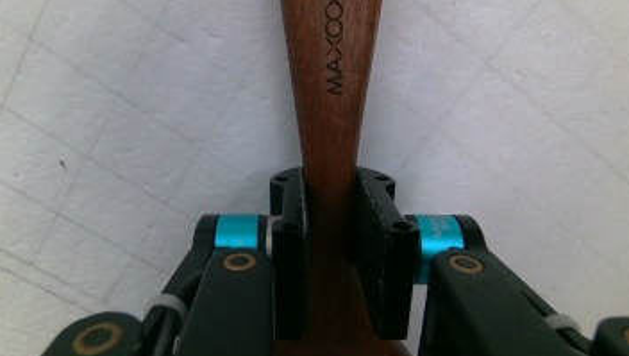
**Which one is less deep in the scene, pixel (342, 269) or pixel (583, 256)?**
pixel (342, 269)

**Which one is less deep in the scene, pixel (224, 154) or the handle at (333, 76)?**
handle at (333, 76)

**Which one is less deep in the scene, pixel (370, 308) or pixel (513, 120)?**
pixel (370, 308)

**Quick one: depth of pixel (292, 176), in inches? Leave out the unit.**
3.4

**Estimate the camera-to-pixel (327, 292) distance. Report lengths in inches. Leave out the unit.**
3.6

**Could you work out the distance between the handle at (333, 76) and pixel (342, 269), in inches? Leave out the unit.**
1.7

